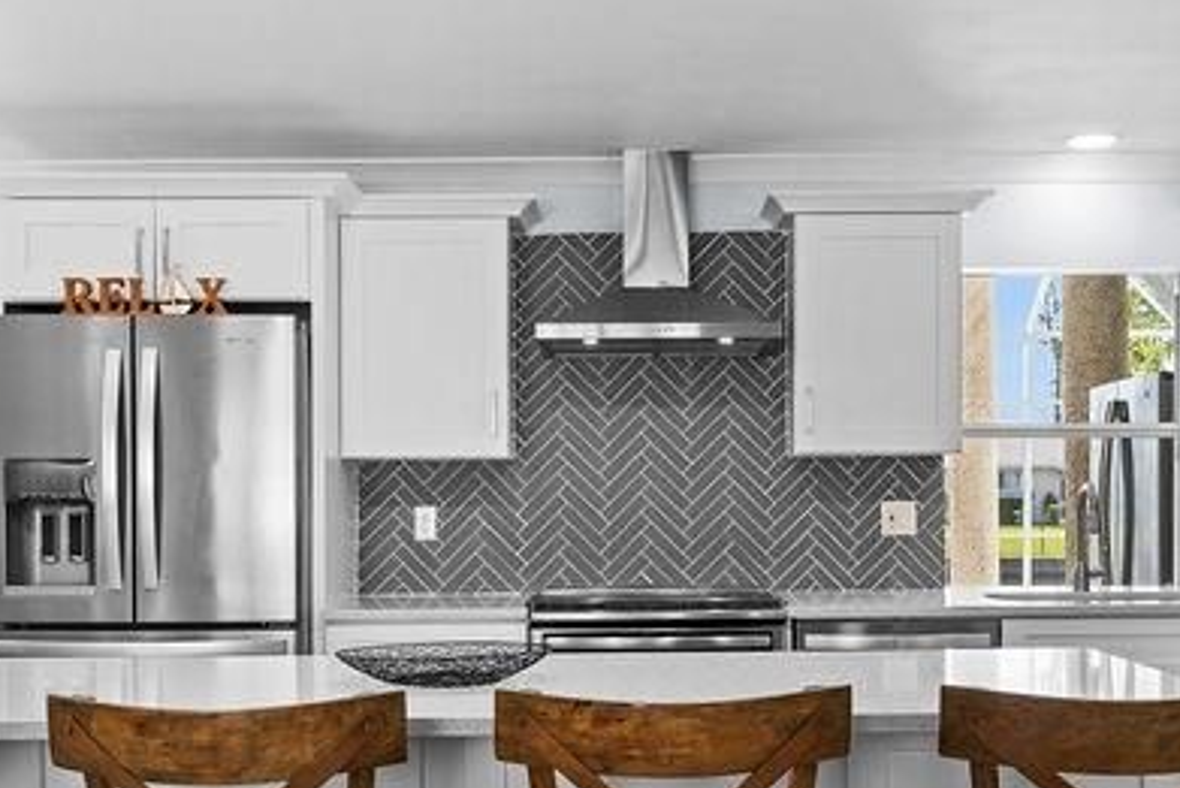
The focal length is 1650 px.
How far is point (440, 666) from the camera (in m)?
3.18
